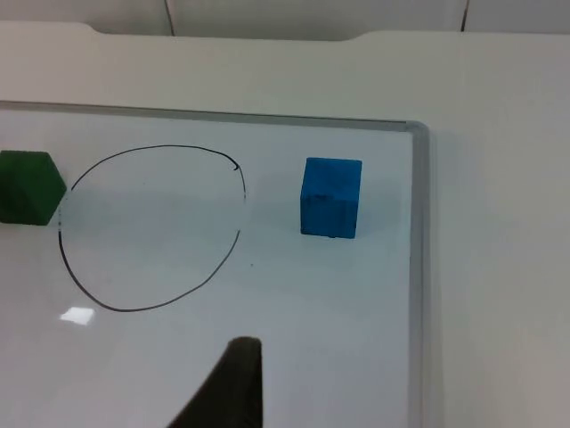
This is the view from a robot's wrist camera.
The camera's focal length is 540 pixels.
Tell me if the blue cube located at (331, 196) would slide into a 30 mm opening without touching the sides.
No.
What's the end-to-end length of the blue cube located at (331, 196)? [millimetres] Reply in plain English.
Tip to tip, the blue cube located at (331, 196) measures about 68 mm.
Estimate the real-world distance between the blue cube located at (331, 196) and the green cube located at (29, 187). [millimetres] Reply in plain English.
Between the blue cube located at (331, 196) and the green cube located at (29, 187), the distance is 269 mm.
